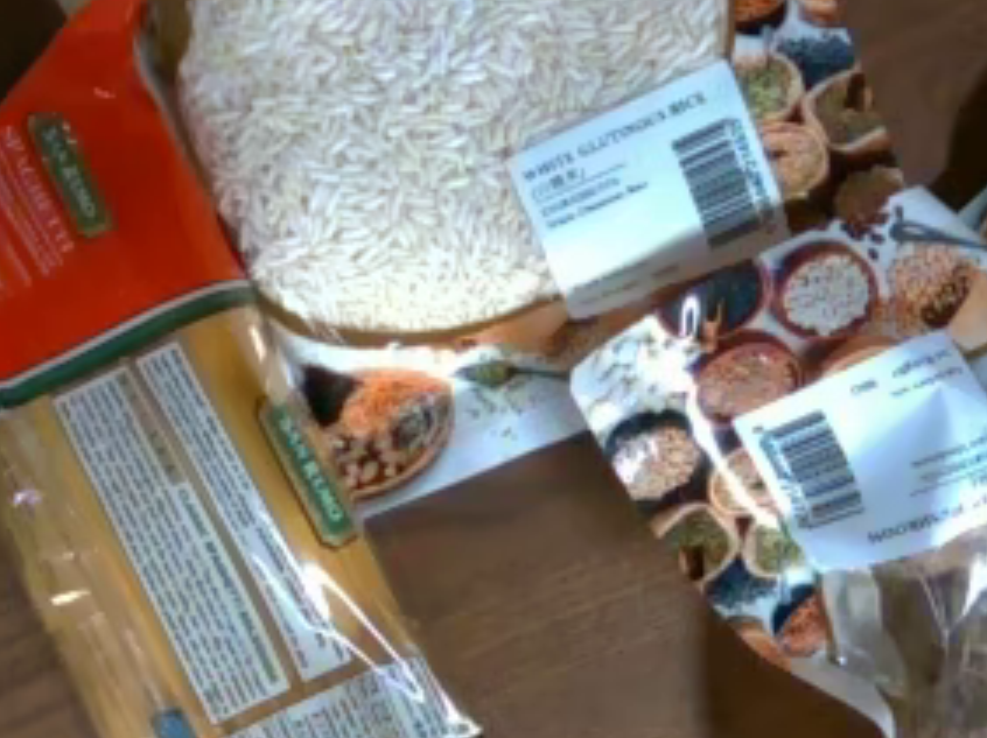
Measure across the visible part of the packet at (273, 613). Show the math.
Physical size ≈ 7.0 cm
Edges: (86, 699), (375, 567)
Size in the image = √((375 − 86)² + (699 − 567)²) = 318 px
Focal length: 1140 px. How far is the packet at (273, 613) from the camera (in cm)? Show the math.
Depth = focal length × physical size ÷ size in the image = 1140 × 7.0 ÷ 318 = 25.1 cm
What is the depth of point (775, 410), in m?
0.229
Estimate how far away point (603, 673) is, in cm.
27.8
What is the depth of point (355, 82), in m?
0.236
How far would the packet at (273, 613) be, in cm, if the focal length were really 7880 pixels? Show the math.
Depth = focal length × physical size ÷ size in the image = 7880 × 7.0 ÷ 318 = 173.5 cm
